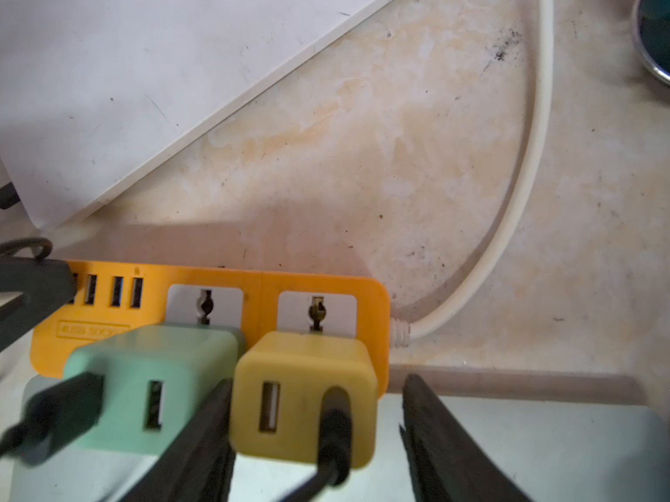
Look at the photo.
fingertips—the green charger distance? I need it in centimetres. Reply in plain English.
approx 4.9 cm
